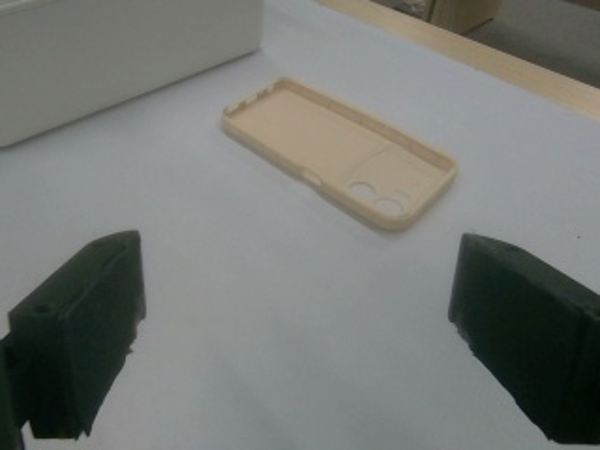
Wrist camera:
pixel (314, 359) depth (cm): 20.0
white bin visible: Yes.
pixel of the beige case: (342, 149)
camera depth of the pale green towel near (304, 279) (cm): Not in this picture.
